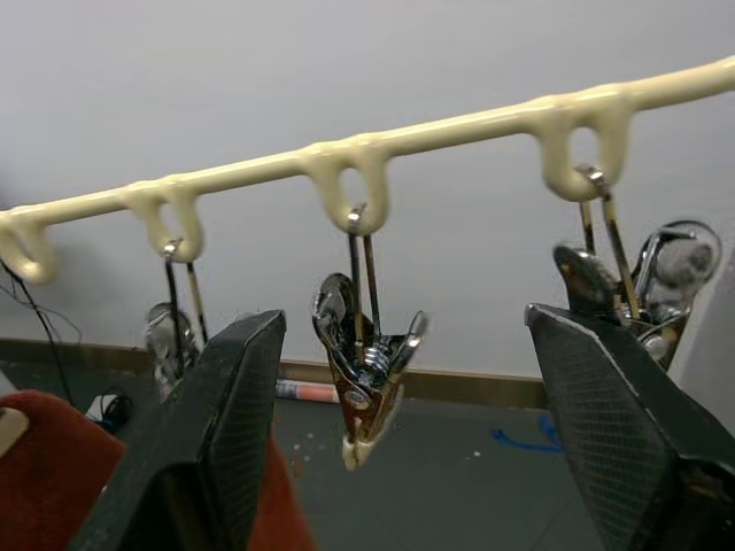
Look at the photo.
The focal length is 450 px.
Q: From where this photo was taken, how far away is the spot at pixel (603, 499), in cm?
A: Somewhere near 7.1 centimeters.
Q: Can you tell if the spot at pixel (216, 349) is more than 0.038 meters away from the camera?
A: yes
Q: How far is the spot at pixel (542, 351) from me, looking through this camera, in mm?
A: Roughly 99 millimeters from the viewpoint.
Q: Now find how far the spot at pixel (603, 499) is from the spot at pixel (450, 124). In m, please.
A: Best guess: 0.084 meters.
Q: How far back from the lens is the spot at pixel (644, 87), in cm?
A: Close to 9.9 centimeters.
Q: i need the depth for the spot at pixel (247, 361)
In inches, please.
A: It's roughly 3.1 inches from the lens.
